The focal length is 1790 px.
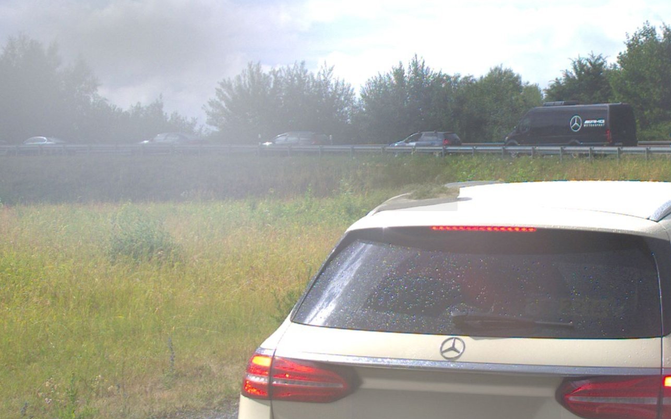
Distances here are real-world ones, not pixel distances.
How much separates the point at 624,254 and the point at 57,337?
428 inches

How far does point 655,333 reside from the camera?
5385mm

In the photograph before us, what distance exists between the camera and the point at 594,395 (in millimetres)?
5312

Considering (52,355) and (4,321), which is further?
(4,321)

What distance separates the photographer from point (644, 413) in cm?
530

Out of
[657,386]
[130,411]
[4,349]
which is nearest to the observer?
[657,386]

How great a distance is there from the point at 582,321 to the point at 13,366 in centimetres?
968

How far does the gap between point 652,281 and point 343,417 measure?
105cm

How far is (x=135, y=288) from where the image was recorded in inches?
835

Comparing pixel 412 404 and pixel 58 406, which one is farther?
pixel 58 406

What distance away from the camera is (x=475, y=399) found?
18.0ft

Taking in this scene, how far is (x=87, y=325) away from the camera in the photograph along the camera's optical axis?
16.7m

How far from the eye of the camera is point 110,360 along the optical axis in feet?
48.3

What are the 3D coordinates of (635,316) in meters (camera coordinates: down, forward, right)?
(0.32, 5.32, 0.89)

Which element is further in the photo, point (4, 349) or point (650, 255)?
point (4, 349)

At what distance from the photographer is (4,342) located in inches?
584

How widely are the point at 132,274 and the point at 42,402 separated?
975 centimetres

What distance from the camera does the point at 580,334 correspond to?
537cm

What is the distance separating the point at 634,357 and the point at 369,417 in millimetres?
847

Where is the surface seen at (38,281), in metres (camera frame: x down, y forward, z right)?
(0.84, 20.86, -3.46)

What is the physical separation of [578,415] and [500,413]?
0.93ft

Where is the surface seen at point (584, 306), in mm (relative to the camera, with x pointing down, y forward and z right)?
(301, 5560, 773)

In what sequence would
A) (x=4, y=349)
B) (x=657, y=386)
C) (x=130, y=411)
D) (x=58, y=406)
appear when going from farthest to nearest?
(x=4, y=349)
(x=58, y=406)
(x=130, y=411)
(x=657, y=386)
